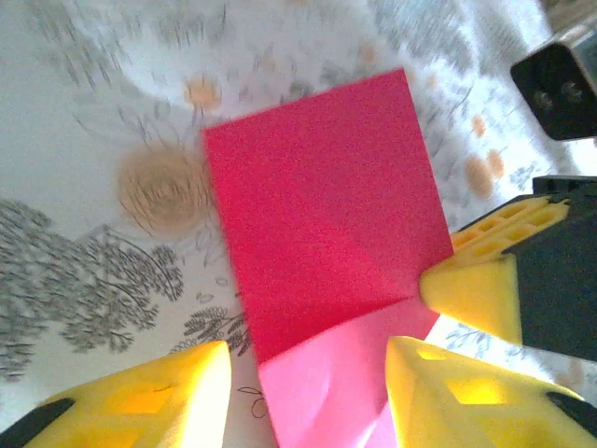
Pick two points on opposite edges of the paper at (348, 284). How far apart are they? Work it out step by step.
Actual size ≈ 14.1 cm
Edges: (303, 100), (380, 412)
Size in pixels = √((380 - 303)² + (412 - 100)²) = 321 px
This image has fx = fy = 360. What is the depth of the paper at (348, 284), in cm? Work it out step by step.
Depth = focal length · actual size / size in pixels = 360 · 14.1 / 321 = 15.8 cm
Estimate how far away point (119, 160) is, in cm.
15.0
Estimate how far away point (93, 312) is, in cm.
13.3
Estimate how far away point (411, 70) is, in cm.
29.1
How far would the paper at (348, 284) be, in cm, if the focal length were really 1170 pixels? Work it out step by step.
Depth = focal length · actual size / size in pixels = 1170 · 14.1 / 321 = 51.4 cm
